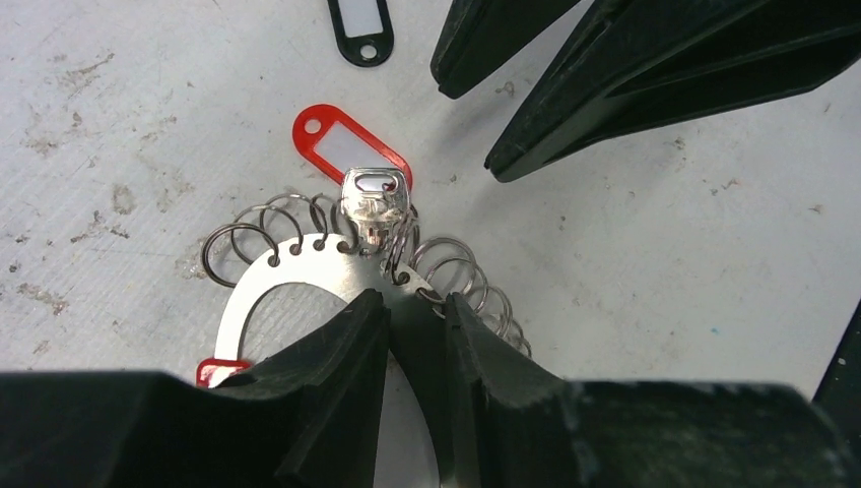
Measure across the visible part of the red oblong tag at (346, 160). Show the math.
Real span ≈ 2.3 cm
Opposite edges: (332, 179), (369, 132)
Span in the image = √((369 − 332)² + (179 − 132)²) = 60 px
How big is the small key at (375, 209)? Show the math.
Real span ≈ 2.8 cm
Opposite edges: (375, 168), (375, 247)
Span in the image = 247 − 168 = 79 px
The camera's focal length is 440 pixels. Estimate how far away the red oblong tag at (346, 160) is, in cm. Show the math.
Distance = focal length × real span ÷ span in the image = 440 × 2.3 ÷ 60 = 16.9 cm
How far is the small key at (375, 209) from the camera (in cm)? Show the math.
Distance = focal length × real span ÷ span in the image = 440 × 2.8 ÷ 79 = 15.6 cm
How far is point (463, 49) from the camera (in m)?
0.114
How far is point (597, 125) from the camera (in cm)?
10.9
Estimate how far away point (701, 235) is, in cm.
18.2
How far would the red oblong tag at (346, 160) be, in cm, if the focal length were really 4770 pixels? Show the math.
Distance = focal length × real span ÷ span in the image = 4770 × 2.3 ÷ 60 = 182.8 cm
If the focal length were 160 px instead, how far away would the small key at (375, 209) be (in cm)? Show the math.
Distance = focal length × real span ÷ span in the image = 160 × 2.8 ÷ 79 = 5.7 cm
